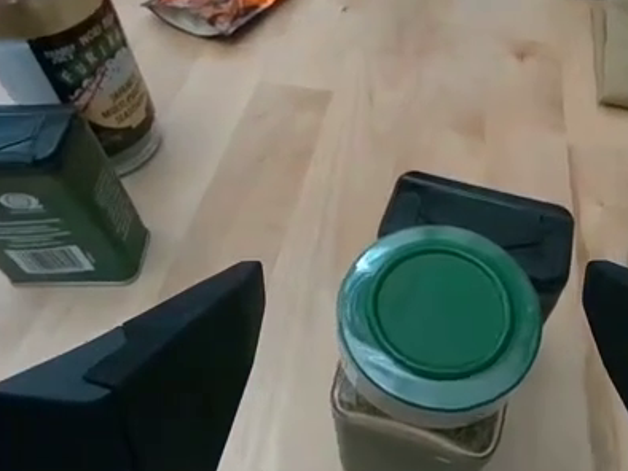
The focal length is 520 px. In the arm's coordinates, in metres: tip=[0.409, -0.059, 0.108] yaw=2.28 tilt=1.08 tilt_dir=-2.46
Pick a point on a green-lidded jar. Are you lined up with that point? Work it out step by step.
Green-lidded jar: at (437, 304)
Where the gripper would land, going straight down: (417, 302)
Offset right in the image ~ 0.004 m
Offset up in the image ~ 0.000 m
Image right, in the arm's axes = (cos(yaw), sin(yaw)) = (cos(2.28), sin(2.28)) = (-0.651, 0.759)
Image up, in the arm's axes = (-sin(yaw), cos(yaw)) = (-0.759, -0.651)
Move = offset right * image right + offset up * image up = 0.004 * (-0.651, 0.759) + 0.000 * (-0.759, -0.651) = (-0.003, 0.003) m
Goal = tip + move = (0.409, -0.059) + (-0.003, 0.003) = (0.406, -0.056) m
Distance to move = sqrt((-0.003)**2 + 0.003**2) = 0.004 m
Lined up (within 0.02 m)? 0.004 < 0.02, so yes
